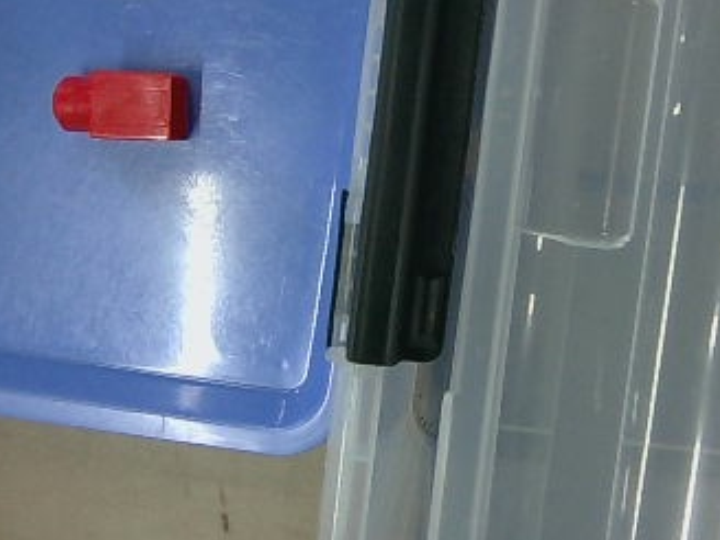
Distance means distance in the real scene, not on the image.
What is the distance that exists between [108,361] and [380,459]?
0.224 m

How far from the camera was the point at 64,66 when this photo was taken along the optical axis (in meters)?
0.502

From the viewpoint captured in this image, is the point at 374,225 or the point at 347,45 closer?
the point at 374,225

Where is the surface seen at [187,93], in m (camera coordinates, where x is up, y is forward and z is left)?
(0.085, 0.491, 0.082)

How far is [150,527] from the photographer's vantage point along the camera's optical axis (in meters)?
0.535

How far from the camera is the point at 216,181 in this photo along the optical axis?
505mm

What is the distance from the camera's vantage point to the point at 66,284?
1.700 ft

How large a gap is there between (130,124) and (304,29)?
0.307 ft

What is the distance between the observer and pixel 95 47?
500mm

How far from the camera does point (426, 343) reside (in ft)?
1.103

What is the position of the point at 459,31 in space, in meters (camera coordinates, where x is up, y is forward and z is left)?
(0.077, 0.321, -0.032)

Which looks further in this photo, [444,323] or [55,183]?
[55,183]

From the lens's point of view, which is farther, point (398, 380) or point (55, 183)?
point (55, 183)

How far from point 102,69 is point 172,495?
215 mm

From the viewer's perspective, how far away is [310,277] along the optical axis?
509mm

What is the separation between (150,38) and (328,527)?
26.3 centimetres

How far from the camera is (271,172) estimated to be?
50.3 centimetres

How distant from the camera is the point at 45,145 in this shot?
1.669 ft

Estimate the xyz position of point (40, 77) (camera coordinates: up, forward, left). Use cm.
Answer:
(9.4, 50.4, 15.5)

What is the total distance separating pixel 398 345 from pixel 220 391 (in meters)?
0.207

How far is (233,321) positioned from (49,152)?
4.80 inches
